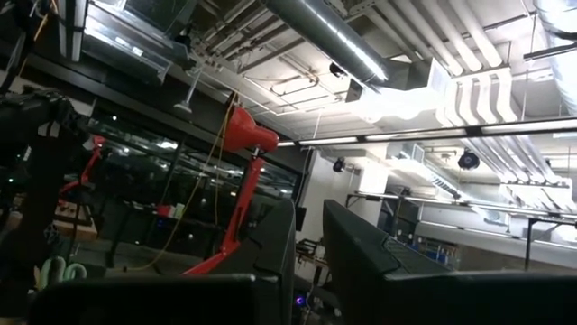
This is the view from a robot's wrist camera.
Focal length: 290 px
point (x=307, y=244) depth estimate: 4.12 meters
farther from lens, point (x=127, y=199) or point (x=32, y=184): Point (x=127, y=199)
less depth (point (x=359, y=161) vs point (x=133, y=100)): Point (x=133, y=100)
distance camera to point (x=176, y=262): 4.38 meters
Euclidean point (x=359, y=161)–point (x=307, y=244): 2.28 meters
